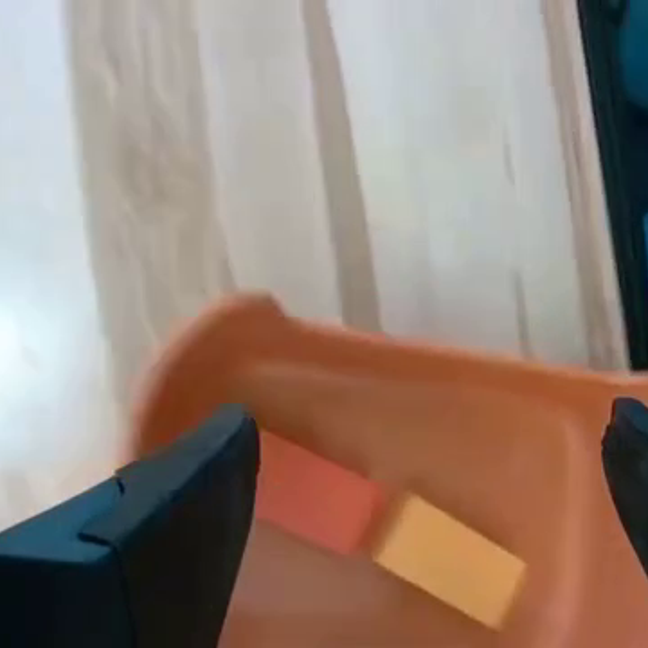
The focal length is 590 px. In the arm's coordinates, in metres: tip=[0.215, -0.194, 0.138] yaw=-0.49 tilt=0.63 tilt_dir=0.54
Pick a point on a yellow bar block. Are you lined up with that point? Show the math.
Yellow bar block: pixel (432, 551)
Spot straight below the gripper: (289, 433)
Error right in the picture ≈ 0.059 m
Error up in the picture ≈ -0.047 m
Picture right, in the arm's axes = (cos(yaw), sin(yaw)) = (cos(-0.49), sin(-0.49)) = (0.882, -0.471)
Picture up, in the arm's axes = (-sin(yaw), cos(yaw)) = (0.471, 0.882)
Move = error right × picture right + error up × picture up = 0.059 × (0.882, -0.471) + (-0.047) × (0.471, 0.882) = (0.030, -0.069) m
New position = tip + move = (0.215, -0.194) + (0.030, -0.069) = (0.245, -0.263) m
Length of the move = √(0.030² + (-0.069)²) = 0.075 m
Lined up (within 0.02 m)? 0.075 ≥ 0.02, so no
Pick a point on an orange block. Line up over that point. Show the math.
Orange block: pixel (317, 497)
Spot straight below the gripper: (289, 433)
Error right in the picture ≈ 0.010 m
Error up in the picture ≈ -0.024 m
Picture right, in the arm's axes = (cos(yaw), sin(yaw)) = (cos(-0.49), sin(-0.49)) = (0.882, -0.471)
Picture up, in the arm's axes = (-sin(yaw), cos(yaw)) = (0.471, 0.882)
Move = error right × picture right + error up × picture up = 0.010 × (0.882, -0.471) + (-0.024) × (0.471, 0.882) = (-0.002, -0.026) m
New position = tip + move = (0.215, -0.194) + (-0.002, -0.026) = (0.213, -0.220) m
Length of the move = √((-0.002)² + (-0.026)²) = 0.026 m
Already lined up (within 0.02 m)? 0.026 ≥ 0.02, so no
